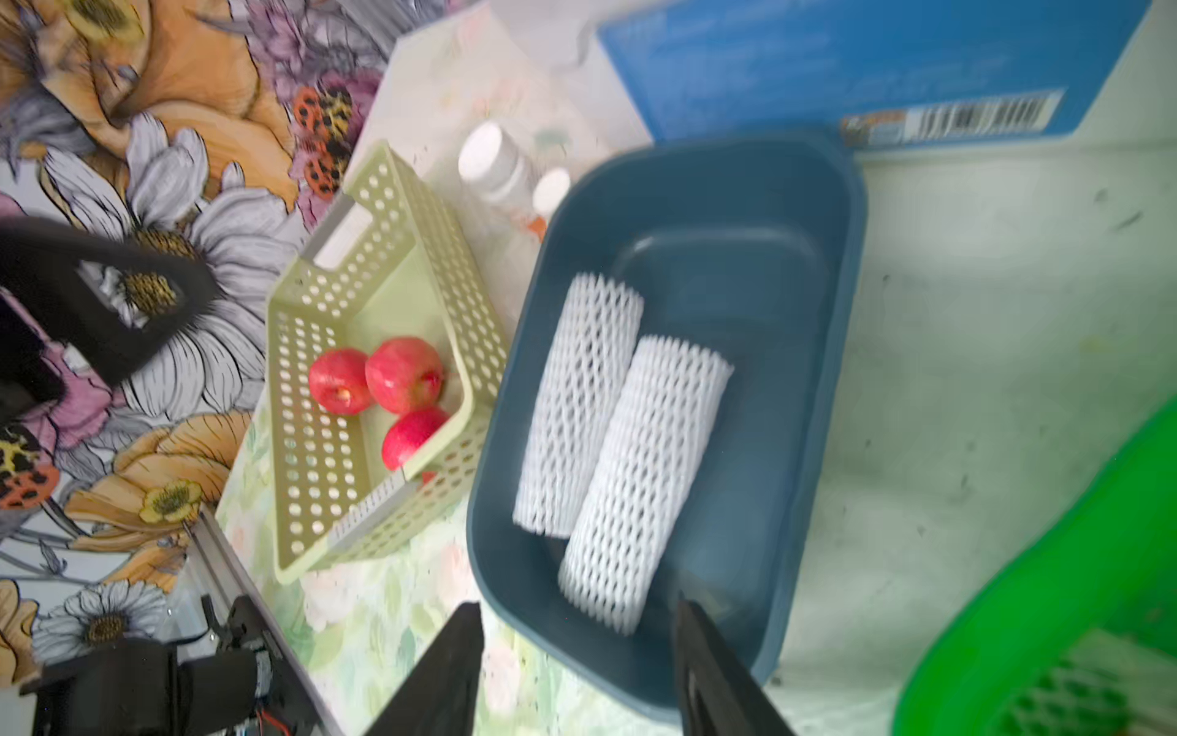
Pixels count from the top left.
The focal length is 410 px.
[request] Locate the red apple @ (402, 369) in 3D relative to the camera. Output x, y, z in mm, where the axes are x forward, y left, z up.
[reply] [333, 142, 11]
